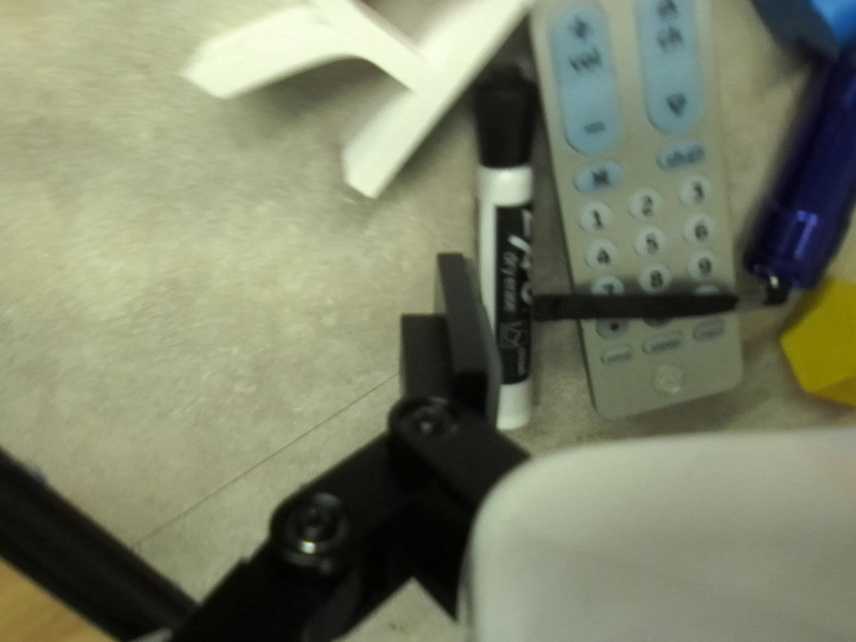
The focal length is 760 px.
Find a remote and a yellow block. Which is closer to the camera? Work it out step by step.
Remote: pixel (621, 21), depth ≈ 19.8 cm
Yellow block: pixel (833, 340), depth ≈ 24.5 cm
Compare the depths: 19.8 < 24.5
Closer: remote
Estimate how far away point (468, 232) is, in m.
0.243
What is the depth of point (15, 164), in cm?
22.2
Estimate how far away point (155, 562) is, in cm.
29.3
